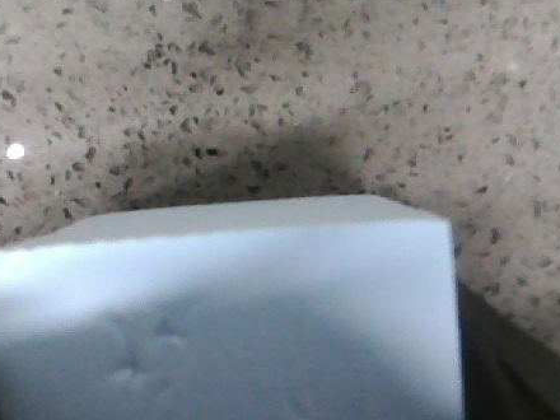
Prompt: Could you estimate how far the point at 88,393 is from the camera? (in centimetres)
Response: roughly 7.8 cm

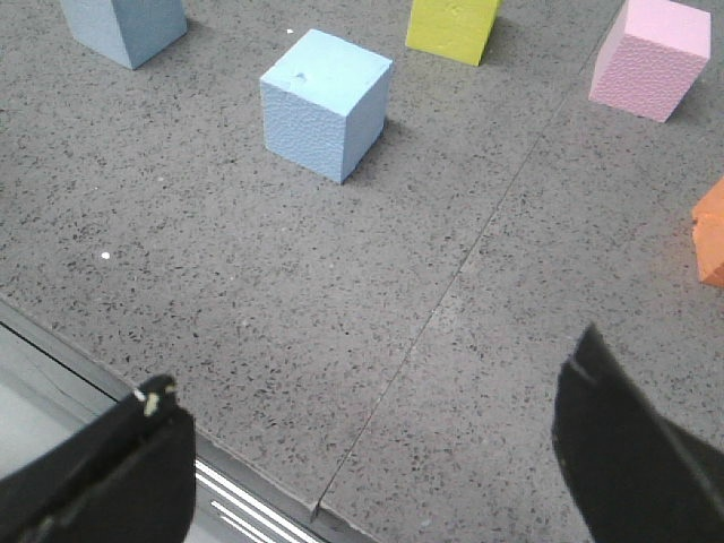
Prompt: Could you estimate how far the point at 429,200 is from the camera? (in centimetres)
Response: roughly 36.6 cm

